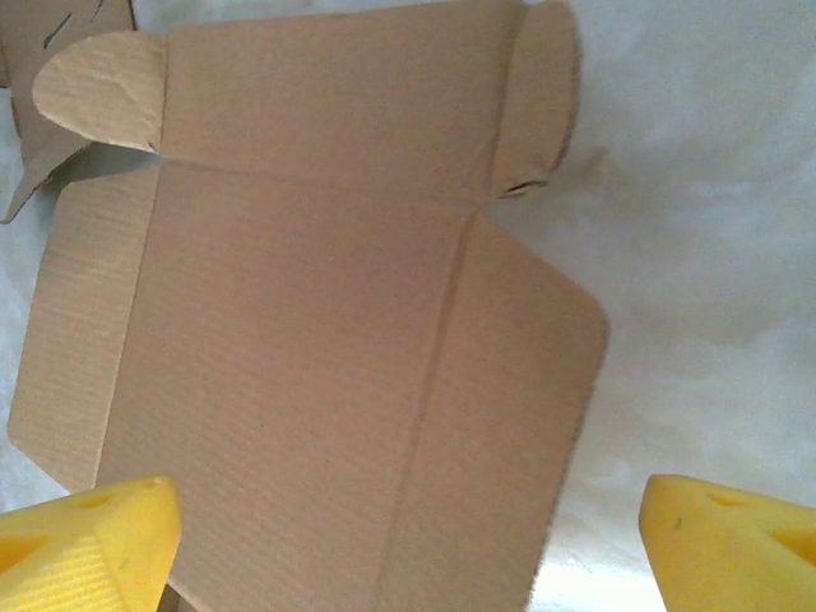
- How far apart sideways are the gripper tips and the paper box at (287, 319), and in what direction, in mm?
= left by 38
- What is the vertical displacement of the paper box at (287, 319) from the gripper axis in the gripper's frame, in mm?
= up by 2
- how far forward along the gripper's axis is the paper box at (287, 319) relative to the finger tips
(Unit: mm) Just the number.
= 71
